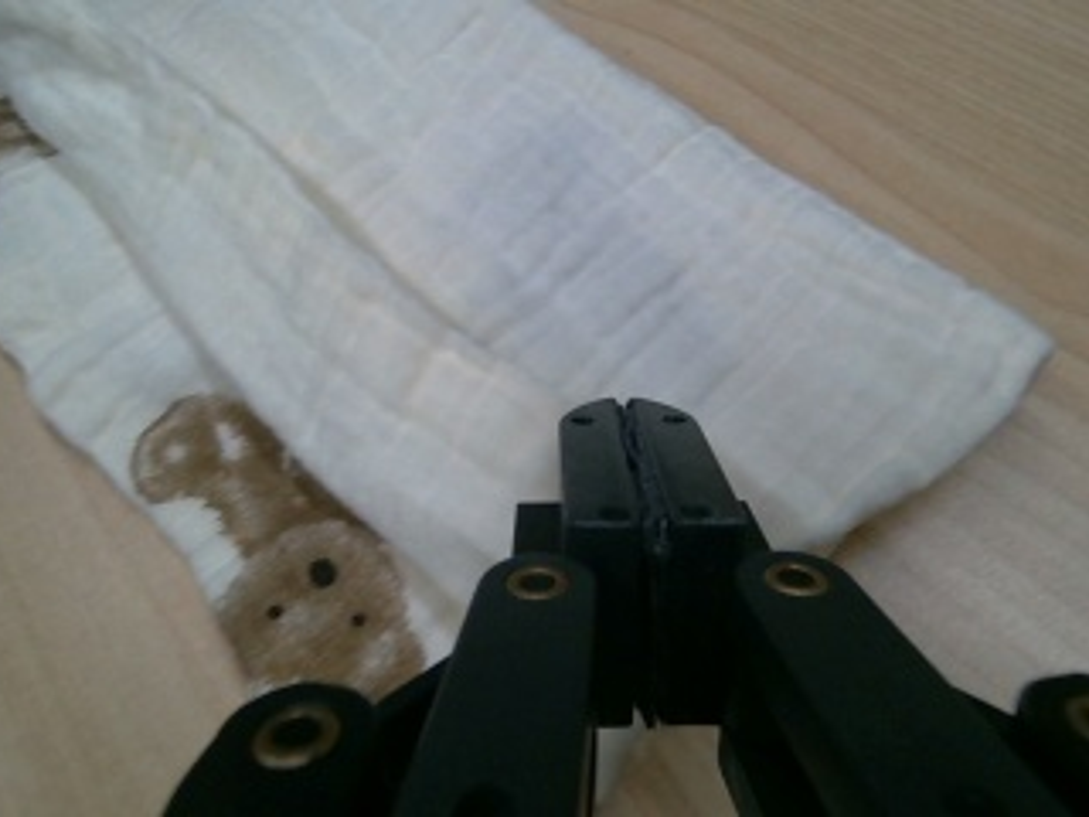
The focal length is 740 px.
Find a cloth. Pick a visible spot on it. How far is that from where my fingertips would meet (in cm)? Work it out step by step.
Where the fingertips would meet: at (618, 451), depth ≈ 11.2 cm
Cloth: at (352, 229), depth ≈ 16.4 cm
Forward = object depth − fingertip depth = 16.4 − 11.2 = 5.2 cm
Right of the fingertips ≈ -5.5 cm
Down from the fingertips ≈ -4.6 cm
Total distance = √(forward² + right² + down²) = √(5.2² + (-5.5)² + (-4.6)²) = 8.9 cm
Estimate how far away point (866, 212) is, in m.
0.151
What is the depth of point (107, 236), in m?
0.177
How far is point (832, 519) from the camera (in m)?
0.117
